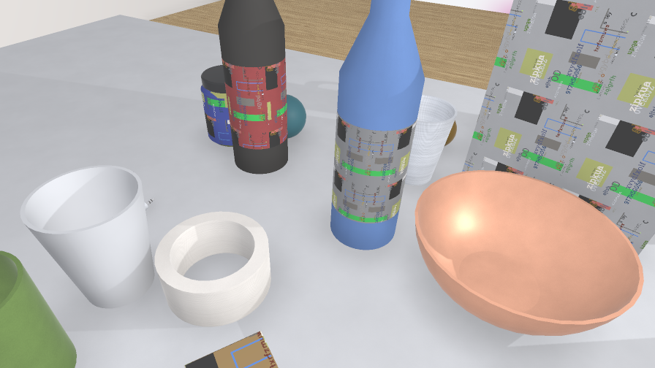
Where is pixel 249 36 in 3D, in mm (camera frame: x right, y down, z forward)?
(-84, -160, 428)

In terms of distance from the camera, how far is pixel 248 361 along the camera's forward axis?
236 millimetres

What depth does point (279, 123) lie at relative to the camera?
0.510 meters

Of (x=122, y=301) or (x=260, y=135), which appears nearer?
(x=122, y=301)

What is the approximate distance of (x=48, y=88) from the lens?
725mm

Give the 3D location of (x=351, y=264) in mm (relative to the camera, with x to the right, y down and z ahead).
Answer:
(26, 85, 419)

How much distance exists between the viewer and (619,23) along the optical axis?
344 mm

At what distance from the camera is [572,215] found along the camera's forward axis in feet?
1.348

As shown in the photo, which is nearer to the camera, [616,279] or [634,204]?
[616,279]

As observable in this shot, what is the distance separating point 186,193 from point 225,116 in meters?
0.125

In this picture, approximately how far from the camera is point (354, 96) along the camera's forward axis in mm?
335

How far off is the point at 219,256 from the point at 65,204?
0.489 feet

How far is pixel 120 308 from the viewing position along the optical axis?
0.366 m

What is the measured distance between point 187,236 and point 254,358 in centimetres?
18.4

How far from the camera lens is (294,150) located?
592mm

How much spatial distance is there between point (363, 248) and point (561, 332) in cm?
19.7

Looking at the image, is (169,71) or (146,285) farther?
(169,71)

